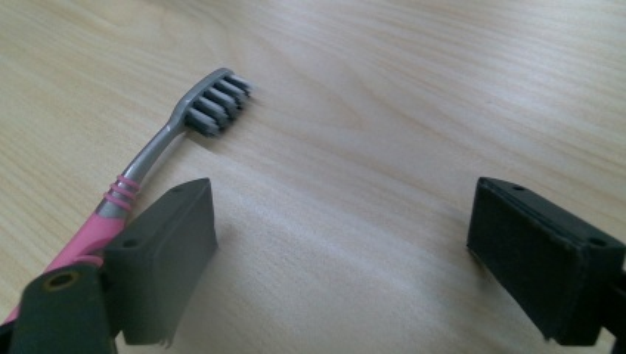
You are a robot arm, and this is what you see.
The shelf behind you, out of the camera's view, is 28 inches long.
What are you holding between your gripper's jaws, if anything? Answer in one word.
Nothing

Along the optical axis, what's the offset from the spot at pixel (598, 294) to the spot at pixel (591, 202)?
around 4.9 cm

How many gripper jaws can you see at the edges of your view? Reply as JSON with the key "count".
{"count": 2}

What's the distance from my viewpoint to the toothbrush @ (160, 146)?
around 11.2 cm

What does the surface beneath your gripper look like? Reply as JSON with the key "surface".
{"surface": "light wood grain"}

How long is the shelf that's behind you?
The shelf behind you is 28 inches long.

